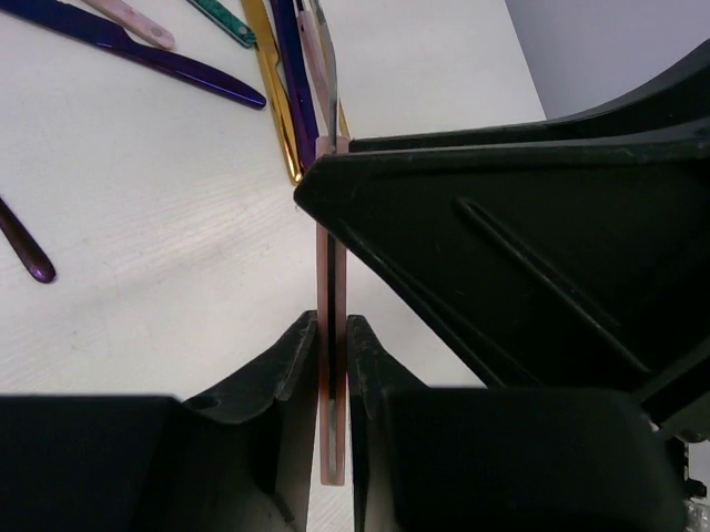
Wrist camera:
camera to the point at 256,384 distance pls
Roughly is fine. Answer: Roughly 8cm
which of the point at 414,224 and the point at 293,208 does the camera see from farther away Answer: The point at 293,208
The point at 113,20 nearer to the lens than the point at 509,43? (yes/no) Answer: Yes
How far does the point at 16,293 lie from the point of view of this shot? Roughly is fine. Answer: Roughly 23cm
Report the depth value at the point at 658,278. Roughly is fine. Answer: Roughly 9cm
